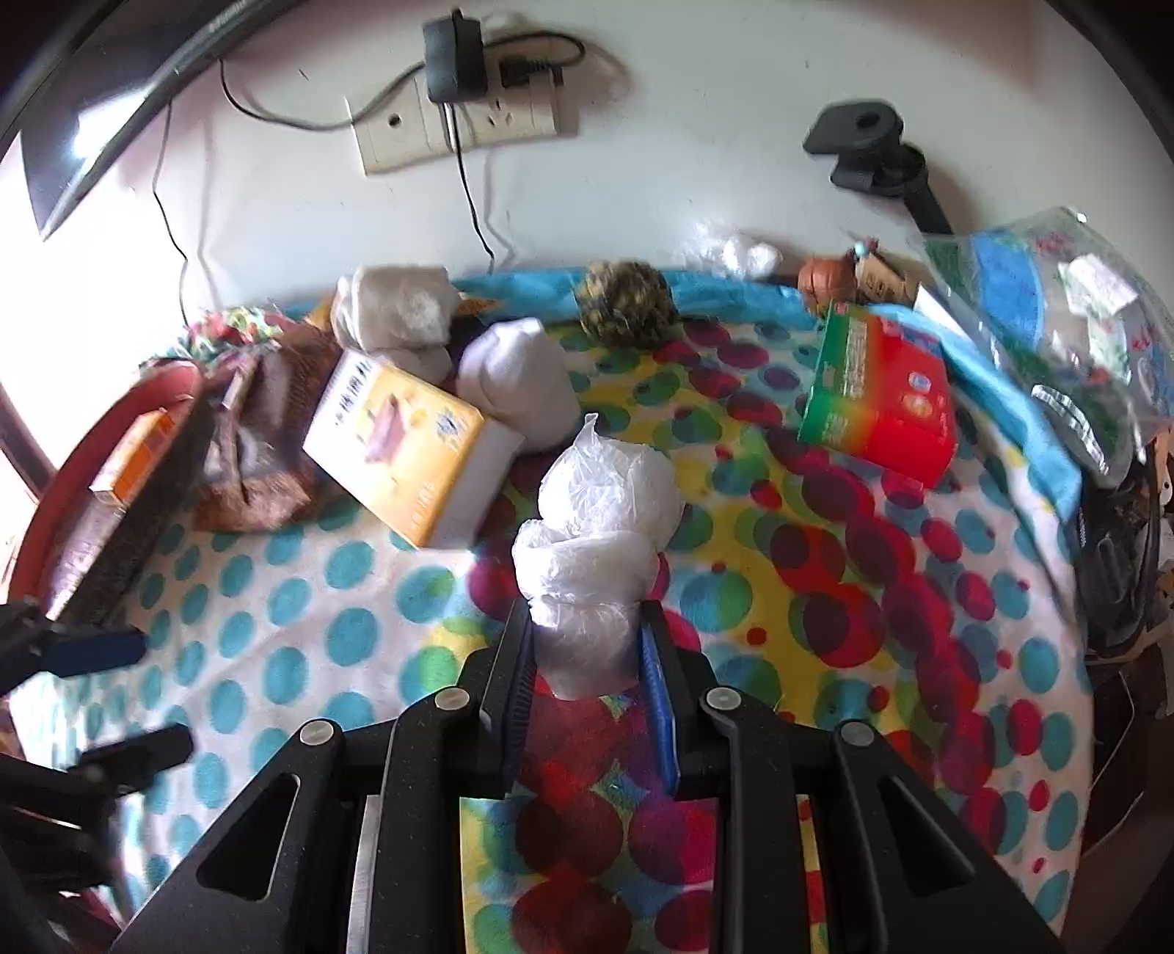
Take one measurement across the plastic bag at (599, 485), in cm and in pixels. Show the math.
True span: about 3.9 cm
Endpoints: (556, 460), (674, 530)
Span in pixels = sqrt((674 - 556)^2 + (530 - 460)^2) = 137 px
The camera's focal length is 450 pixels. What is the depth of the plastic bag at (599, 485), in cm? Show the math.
Distance from the camera = focal length * true span / span in pixels = 450 * 3.9 / 137 = 12.8 cm
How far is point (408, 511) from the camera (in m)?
0.147
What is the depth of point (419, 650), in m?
0.144
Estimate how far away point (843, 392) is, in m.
0.167
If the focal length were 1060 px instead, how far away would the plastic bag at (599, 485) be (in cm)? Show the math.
Distance from the camera = focal length * true span / span in pixels = 1060 * 3.9 / 137 = 30.2 cm
